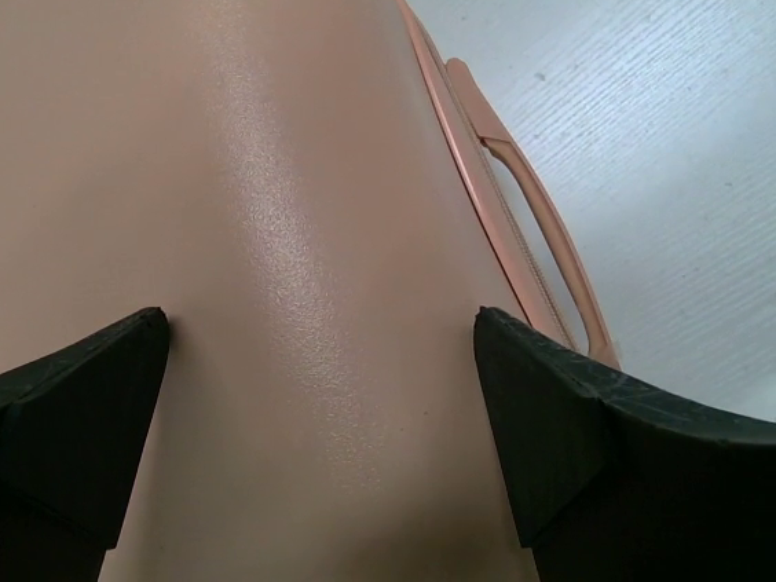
Operator: Tell me the gap between the fingertips and the luggage @ (205, 121).
Robot: 2.7 inches
